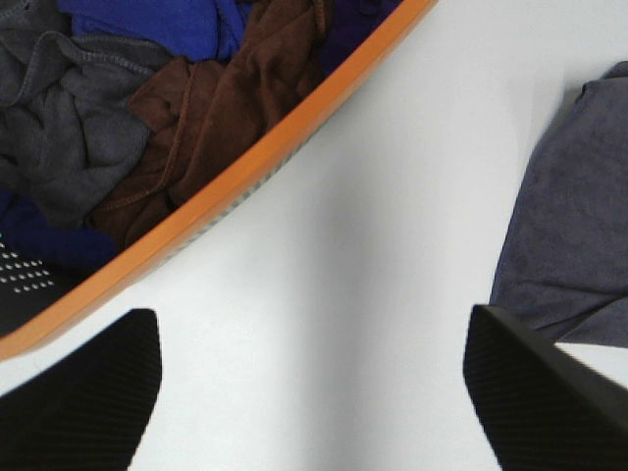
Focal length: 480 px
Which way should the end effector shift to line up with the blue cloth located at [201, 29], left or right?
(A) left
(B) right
(A)
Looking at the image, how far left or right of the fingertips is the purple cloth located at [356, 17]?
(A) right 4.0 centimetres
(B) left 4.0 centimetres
(A)
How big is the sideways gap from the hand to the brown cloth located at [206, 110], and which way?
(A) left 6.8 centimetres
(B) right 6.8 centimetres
(A)
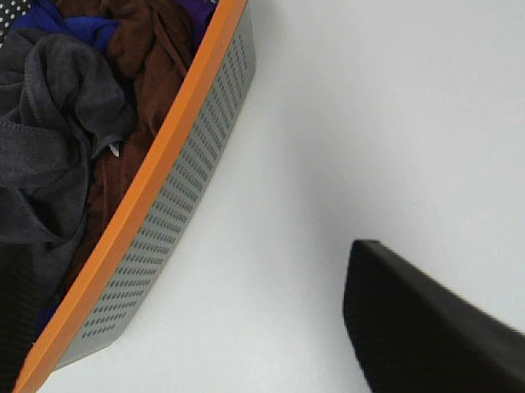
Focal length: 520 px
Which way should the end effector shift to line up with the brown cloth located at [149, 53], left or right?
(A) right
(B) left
(B)
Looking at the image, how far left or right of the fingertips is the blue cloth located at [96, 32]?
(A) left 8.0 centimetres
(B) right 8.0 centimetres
(A)
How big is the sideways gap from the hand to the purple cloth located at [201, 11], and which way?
Right 1.8 centimetres.
